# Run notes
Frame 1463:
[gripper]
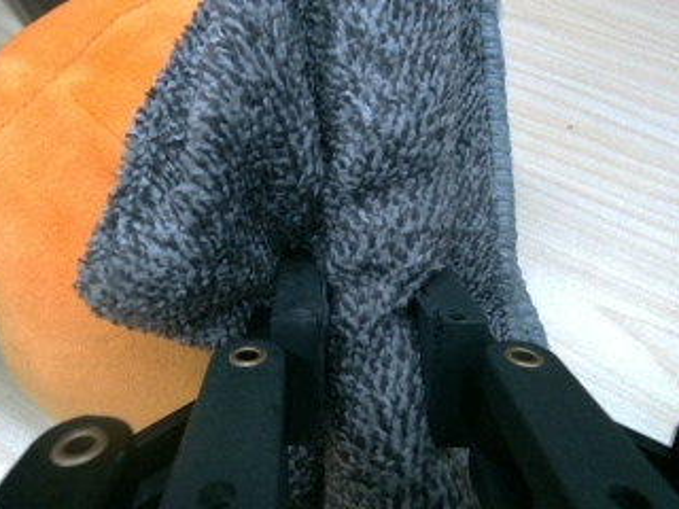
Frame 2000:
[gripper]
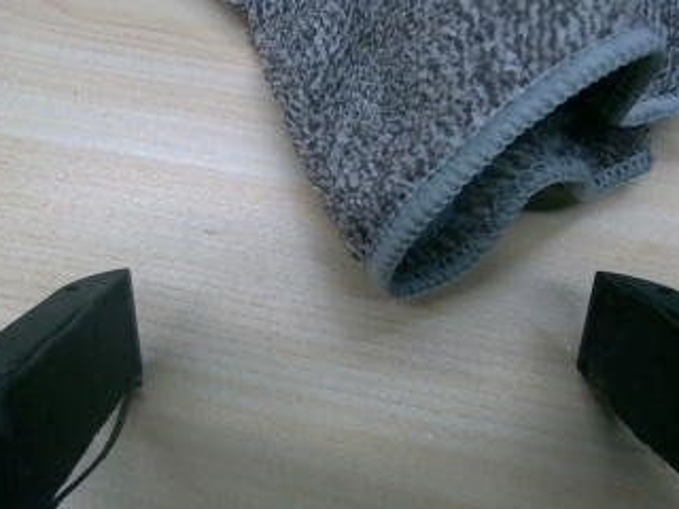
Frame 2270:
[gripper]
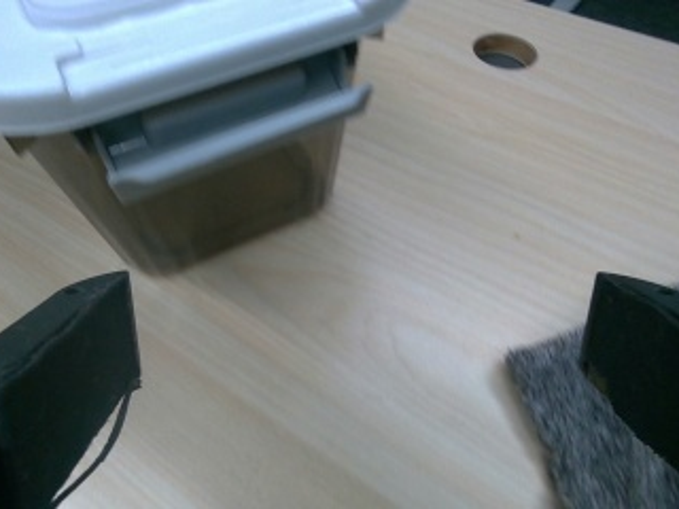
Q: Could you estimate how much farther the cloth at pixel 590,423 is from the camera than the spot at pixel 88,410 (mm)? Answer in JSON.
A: {"estimate_mm": 126}
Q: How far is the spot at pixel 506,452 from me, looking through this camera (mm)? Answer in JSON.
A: {"estimate_mm": 201}
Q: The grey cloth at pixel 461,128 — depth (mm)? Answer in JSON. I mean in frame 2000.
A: {"estimate_mm": 78}
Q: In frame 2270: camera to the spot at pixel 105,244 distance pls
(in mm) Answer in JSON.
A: {"estimate_mm": 251}
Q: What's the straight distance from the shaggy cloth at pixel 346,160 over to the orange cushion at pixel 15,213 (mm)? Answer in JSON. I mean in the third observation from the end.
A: {"estimate_mm": 70}
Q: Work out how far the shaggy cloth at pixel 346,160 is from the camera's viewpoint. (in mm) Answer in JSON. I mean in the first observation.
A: {"estimate_mm": 82}
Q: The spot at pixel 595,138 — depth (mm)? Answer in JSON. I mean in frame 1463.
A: {"estimate_mm": 228}
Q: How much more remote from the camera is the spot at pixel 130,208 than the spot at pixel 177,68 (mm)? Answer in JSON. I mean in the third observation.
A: {"estimate_mm": 46}
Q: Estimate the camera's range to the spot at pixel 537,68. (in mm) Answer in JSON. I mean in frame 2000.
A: {"estimate_mm": 76}
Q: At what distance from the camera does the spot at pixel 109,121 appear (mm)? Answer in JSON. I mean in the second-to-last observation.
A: {"estimate_mm": 126}
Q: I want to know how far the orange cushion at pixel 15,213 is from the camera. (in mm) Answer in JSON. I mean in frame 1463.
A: {"estimate_mm": 93}
